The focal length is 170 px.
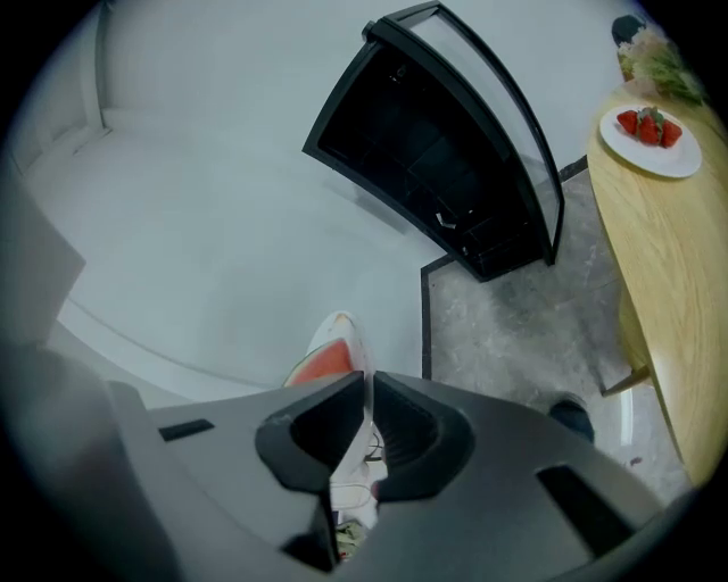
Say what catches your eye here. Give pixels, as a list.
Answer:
- plate (331, 331)

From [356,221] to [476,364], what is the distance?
3.358ft

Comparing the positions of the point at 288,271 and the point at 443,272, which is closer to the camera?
the point at 288,271

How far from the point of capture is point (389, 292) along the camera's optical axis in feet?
3.22

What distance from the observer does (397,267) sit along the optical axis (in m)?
1.09

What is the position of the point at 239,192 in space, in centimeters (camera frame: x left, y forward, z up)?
(61.0, 63.0, 45.6)

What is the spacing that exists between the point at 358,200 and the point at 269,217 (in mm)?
471

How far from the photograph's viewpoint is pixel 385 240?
41.91 inches

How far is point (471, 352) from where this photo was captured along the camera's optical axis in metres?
0.81

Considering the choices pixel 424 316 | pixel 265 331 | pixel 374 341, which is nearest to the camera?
pixel 265 331

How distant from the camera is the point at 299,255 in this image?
726 millimetres

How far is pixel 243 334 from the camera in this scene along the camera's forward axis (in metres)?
0.51

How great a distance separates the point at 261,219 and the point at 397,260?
811mm

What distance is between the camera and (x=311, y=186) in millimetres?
807

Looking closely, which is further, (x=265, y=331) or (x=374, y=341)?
(x=374, y=341)

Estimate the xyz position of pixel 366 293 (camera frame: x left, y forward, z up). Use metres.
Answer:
(0.014, 0.883, -0.021)

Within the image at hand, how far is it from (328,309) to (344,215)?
1.822 ft

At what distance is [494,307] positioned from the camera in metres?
0.79
